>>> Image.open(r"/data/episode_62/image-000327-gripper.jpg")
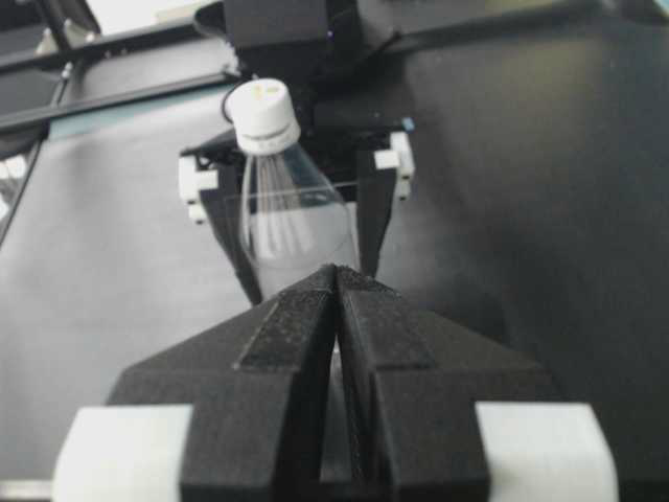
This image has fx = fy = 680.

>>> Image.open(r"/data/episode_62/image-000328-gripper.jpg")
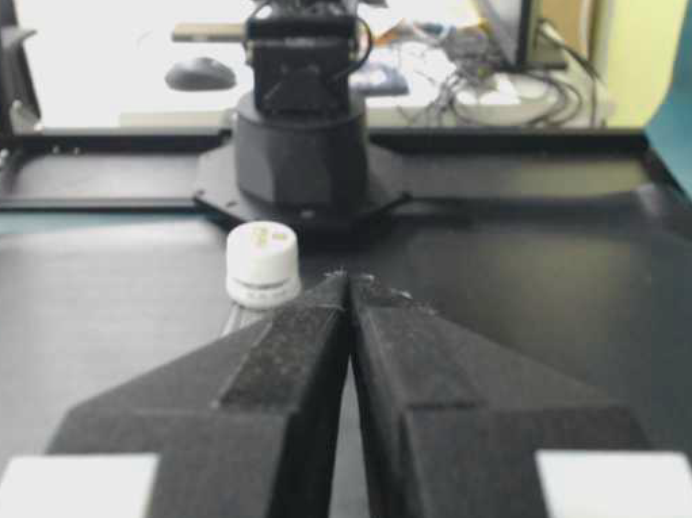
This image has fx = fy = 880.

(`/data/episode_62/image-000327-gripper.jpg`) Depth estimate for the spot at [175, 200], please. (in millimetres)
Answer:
About 654 mm.
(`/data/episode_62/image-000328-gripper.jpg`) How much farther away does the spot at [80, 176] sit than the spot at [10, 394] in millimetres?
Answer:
About 300 mm.
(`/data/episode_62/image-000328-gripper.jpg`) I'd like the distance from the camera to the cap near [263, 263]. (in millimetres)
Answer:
About 361 mm.
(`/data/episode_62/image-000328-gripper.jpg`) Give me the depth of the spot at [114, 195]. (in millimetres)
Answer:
About 803 mm.
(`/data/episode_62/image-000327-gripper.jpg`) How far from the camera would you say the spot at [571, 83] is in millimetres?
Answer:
About 654 mm.
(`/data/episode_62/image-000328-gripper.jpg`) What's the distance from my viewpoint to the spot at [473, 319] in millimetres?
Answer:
About 607 mm.
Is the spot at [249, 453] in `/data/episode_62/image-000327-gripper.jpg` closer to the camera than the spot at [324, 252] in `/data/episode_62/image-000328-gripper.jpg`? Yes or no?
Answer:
Yes.
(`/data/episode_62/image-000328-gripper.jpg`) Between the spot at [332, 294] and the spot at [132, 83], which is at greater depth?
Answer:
The spot at [132, 83].
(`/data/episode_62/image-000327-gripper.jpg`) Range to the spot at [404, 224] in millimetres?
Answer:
About 557 mm.
